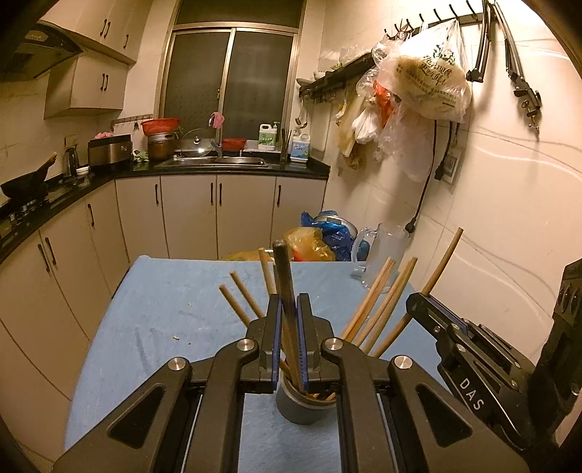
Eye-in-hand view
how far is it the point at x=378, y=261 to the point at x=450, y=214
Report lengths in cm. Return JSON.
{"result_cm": 30.0}
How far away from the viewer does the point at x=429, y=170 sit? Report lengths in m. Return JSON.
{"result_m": 0.567}
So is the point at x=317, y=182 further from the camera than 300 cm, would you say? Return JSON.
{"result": false}
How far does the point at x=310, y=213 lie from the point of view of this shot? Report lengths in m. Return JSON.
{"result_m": 1.513}
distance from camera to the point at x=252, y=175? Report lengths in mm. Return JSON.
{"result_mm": 1307}
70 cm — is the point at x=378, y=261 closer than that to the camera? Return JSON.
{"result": true}
